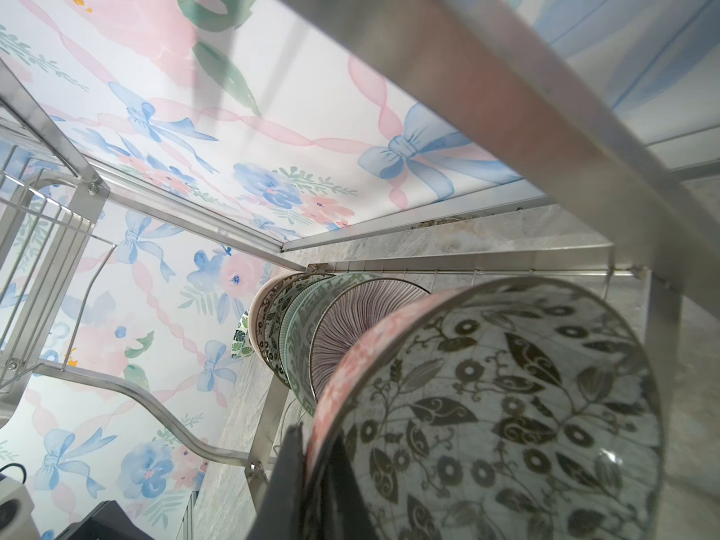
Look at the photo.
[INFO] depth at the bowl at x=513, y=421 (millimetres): 135
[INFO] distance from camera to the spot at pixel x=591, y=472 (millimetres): 127
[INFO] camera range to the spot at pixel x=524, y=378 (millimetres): 133
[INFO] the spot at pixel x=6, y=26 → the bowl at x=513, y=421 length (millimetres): 611
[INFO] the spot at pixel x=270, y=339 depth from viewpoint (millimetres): 301
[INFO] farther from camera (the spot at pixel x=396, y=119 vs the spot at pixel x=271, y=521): spot at pixel x=396, y=119
